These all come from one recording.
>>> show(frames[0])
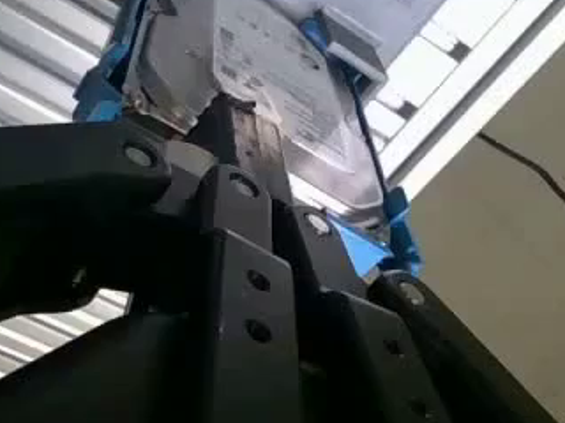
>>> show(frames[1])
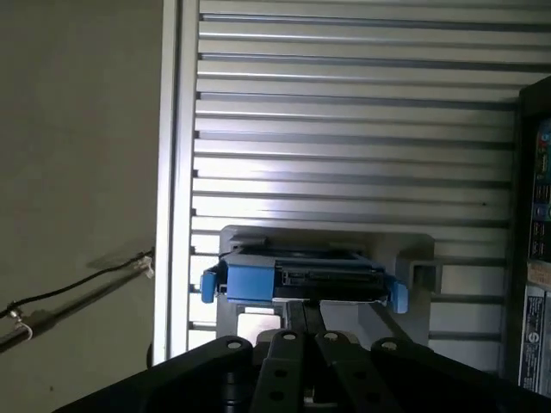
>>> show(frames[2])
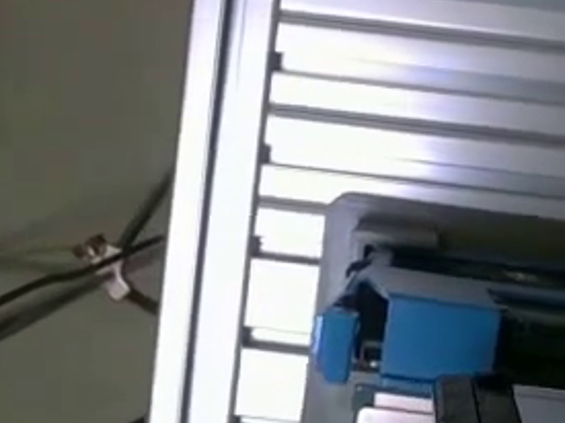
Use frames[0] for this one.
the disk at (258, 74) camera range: 247mm
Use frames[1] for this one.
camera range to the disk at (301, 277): 200mm
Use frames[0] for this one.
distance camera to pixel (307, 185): 219mm
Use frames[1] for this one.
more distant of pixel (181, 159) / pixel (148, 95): pixel (148, 95)
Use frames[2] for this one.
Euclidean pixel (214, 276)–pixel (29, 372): 973mm
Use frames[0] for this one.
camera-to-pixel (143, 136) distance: 119mm
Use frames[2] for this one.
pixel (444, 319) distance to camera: 189mm
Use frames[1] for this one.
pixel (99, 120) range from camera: 1186mm
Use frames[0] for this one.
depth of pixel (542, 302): 1680mm
